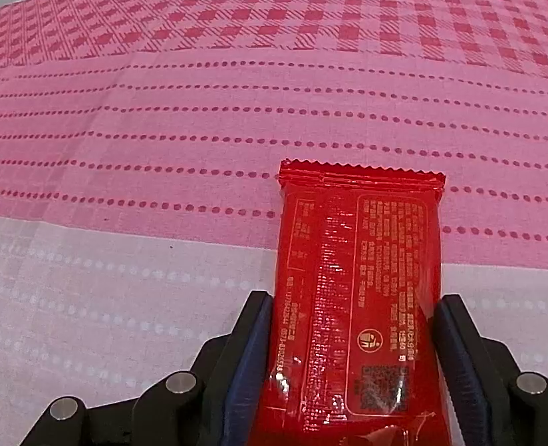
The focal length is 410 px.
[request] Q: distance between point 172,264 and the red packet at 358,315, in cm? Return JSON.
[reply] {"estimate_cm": 7.1}
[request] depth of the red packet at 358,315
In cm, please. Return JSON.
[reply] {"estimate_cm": 11.1}
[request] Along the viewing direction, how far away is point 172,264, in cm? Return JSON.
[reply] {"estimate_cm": 14.7}
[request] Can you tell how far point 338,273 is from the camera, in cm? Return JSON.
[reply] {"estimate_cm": 12.0}
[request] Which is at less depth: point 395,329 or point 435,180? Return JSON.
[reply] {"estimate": "point 395,329"}
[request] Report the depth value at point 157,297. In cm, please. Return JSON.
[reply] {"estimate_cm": 13.9}
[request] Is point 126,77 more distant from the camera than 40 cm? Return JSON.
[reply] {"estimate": false}
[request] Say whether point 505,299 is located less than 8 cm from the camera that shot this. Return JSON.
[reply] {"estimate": false}
